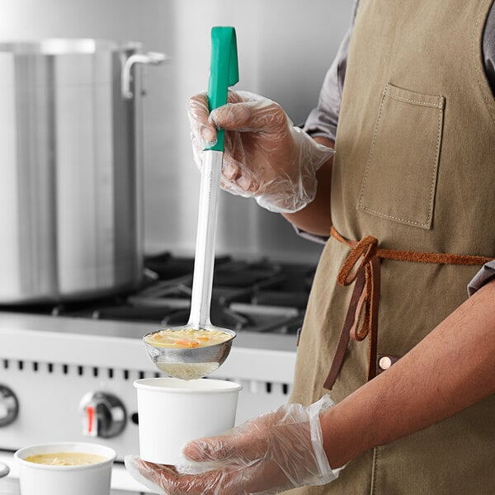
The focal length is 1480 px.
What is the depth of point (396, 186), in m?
1.513
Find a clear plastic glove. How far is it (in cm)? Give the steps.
Position in the image: (259, 151)
Opposite edges: (191, 98), (315, 194)
Size in pixels = sqrt((315 - 191)**2 + (194 - 98)**2) = 157 px
Physical size ~ 16.8 cm
Distance from the camera = focal length * physical size / size in pixels = 1480 * 16.8 / 157 = 158.4 cm
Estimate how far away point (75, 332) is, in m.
2.001
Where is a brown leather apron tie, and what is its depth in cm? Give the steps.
Position in the image: (370, 293)
Opposite edges: (324, 385), (402, 252)
Size in pixels = sqrt((402 - 324)**2 + (385 - 252)**2) = 154 px
Physical size ~ 15.8 cm
Distance from the camera = focal length * physical size / size in pixels = 1480 * 15.8 / 154 = 151.8 cm
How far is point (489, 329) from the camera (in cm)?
133.8
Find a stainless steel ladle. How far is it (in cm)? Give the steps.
Position in the image: (205, 232)
Opposite edges: (188, 378), (228, 29)
Size in pixels = sqrt((228 - 188)**2 + (378 - 29)**2) = 351 px
Physical size ~ 32.9 cm
Distance from the camera = focal length * physical size / size in pixels = 1480 * 32.9 / 351 = 138.7 cm
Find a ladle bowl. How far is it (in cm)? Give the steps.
Position in the image: (190, 355)
Opposite edges: (150, 359), (229, 351)
Size in pixels = sqrt((229 - 150)**2 + (359 - 351)**2) = 79 px
Physical size ~ 7.3 cm
Distance from the camera = focal length * physical size / size in pixels = 1480 * 7.3 / 79 = 136.8 cm
